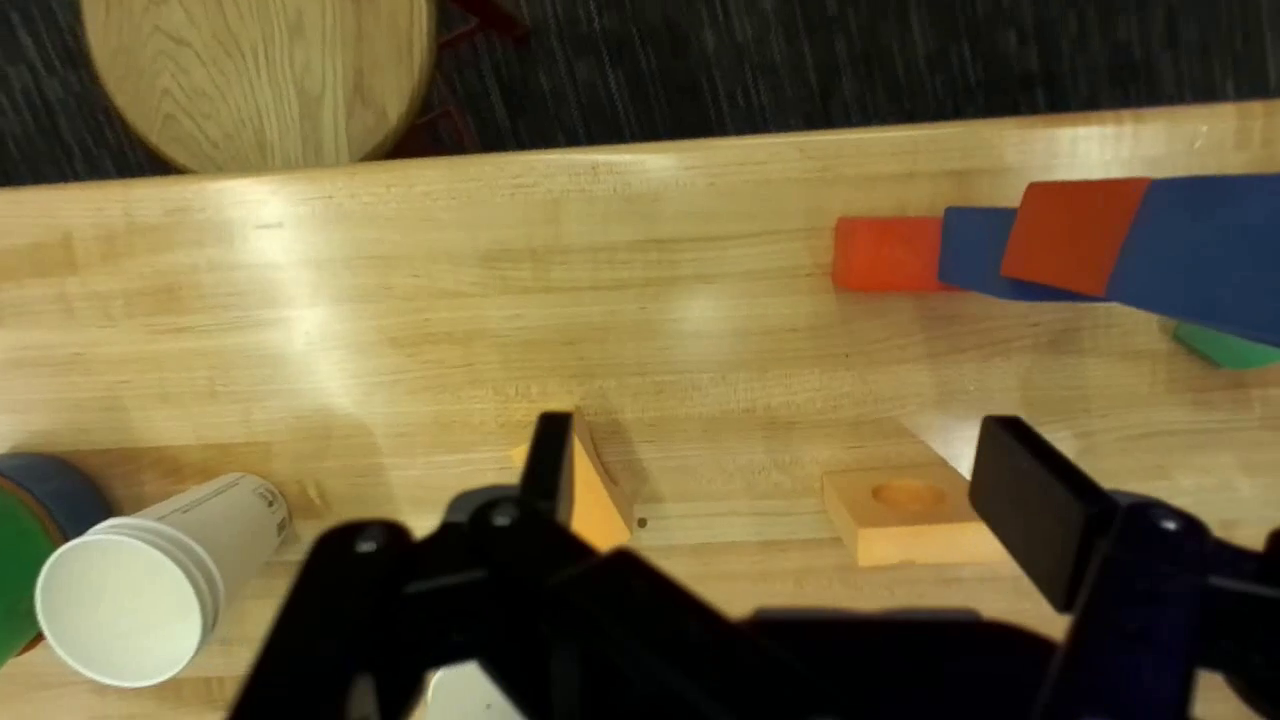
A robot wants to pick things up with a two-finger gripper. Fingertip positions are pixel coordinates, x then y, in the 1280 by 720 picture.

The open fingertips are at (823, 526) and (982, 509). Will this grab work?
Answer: Yes

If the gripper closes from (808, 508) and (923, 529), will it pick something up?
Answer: No

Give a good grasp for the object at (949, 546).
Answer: [[841, 567], [965, 463]]

